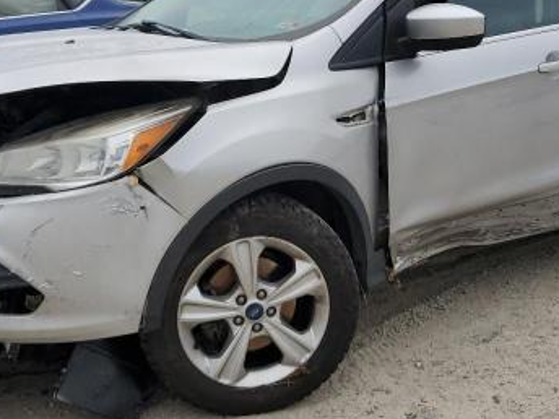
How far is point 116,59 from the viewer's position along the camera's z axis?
2.56 meters

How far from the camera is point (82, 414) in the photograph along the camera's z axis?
2906mm

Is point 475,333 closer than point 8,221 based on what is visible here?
No

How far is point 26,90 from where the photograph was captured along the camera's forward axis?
235 cm

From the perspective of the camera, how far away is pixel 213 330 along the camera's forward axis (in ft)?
9.12

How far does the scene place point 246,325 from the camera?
2.72 metres

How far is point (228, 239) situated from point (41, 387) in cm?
103

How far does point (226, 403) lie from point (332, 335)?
0.42 metres

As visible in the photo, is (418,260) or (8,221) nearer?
(8,221)

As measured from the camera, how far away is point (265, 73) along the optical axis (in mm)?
2656

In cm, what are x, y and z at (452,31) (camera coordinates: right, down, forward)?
(60, -62, 279)

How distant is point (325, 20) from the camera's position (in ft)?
9.52

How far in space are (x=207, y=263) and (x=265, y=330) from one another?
1.05 ft

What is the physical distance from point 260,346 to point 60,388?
655 mm

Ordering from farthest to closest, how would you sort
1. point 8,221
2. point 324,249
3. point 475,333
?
1. point 475,333
2. point 324,249
3. point 8,221

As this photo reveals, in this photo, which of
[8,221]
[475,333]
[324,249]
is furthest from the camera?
[475,333]

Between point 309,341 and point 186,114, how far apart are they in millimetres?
896

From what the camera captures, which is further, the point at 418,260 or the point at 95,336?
the point at 418,260

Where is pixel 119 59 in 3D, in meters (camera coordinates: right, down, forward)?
(-0.50, -0.47, 2.56)

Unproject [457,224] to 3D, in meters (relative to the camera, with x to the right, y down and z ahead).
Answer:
(0.71, 0.06, 3.29)

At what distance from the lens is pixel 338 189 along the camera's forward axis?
2.83 metres

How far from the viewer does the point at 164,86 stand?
2.57 m

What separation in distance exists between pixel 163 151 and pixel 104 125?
0.66 feet
